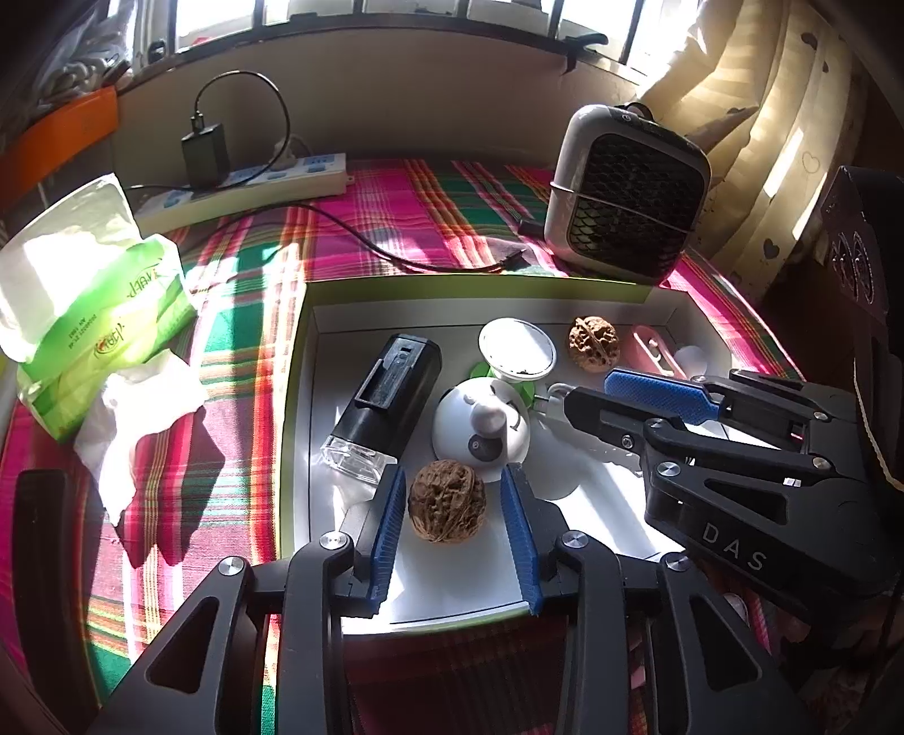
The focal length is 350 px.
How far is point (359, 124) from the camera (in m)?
0.369
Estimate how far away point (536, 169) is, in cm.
42.4
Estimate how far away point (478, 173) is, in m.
0.372
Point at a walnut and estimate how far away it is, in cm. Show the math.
Location: (446, 500)
Endpoints: (447, 459), (447, 543)
Apparent size = 543 − 459 = 84 px
Actual size ≈ 2.8 cm
Depth = focal length × actual size / apparent size = 350 × 2.8 / 84 = 11.7 cm
